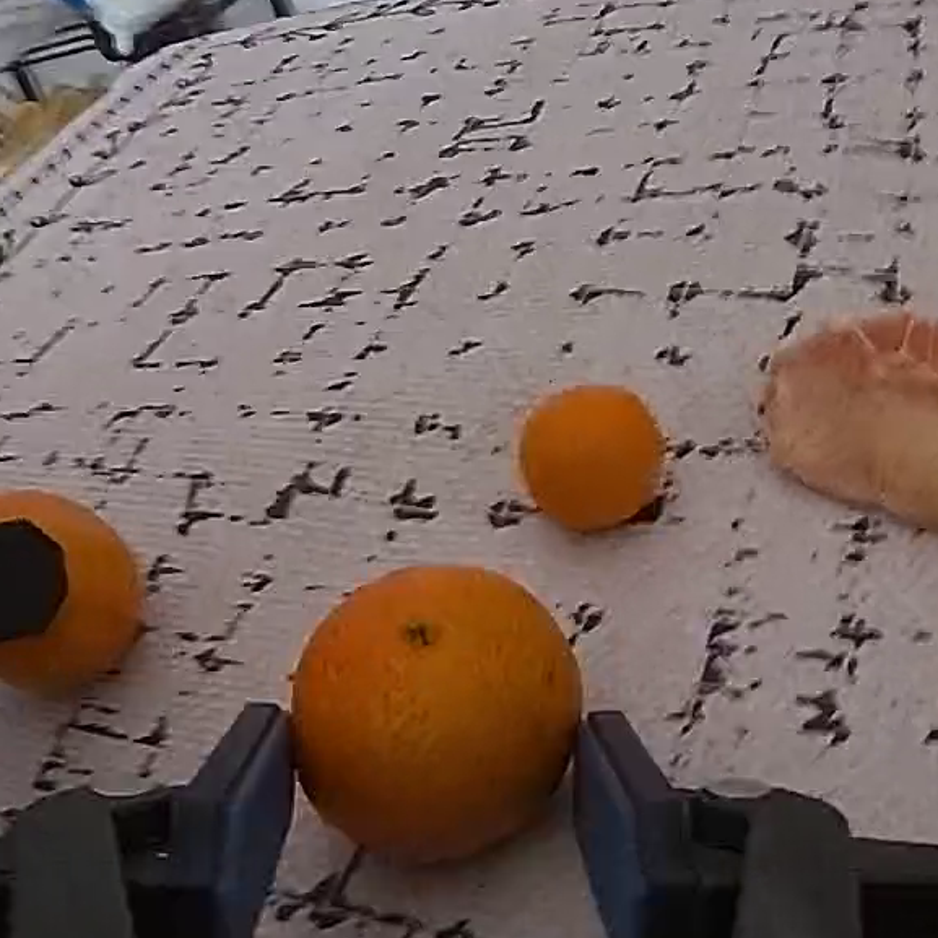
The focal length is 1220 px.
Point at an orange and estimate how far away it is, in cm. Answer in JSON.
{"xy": [438, 694], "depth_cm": 13.2}
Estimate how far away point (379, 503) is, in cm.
23.0
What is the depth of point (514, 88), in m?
0.365
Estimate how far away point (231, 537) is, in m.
0.234
